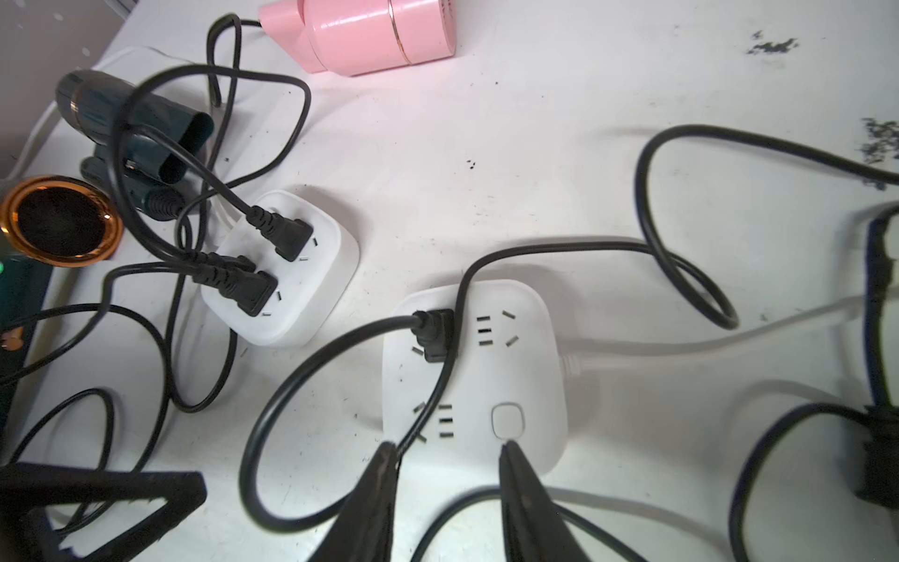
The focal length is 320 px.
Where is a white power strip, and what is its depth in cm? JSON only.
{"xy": [313, 277], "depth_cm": 21.1}
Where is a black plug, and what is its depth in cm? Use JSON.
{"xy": [288, 232], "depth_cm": 20.9}
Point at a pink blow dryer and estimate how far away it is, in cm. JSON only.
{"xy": [351, 38], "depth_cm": 25.8}
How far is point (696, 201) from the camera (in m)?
0.199
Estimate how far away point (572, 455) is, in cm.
17.2
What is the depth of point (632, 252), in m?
0.197
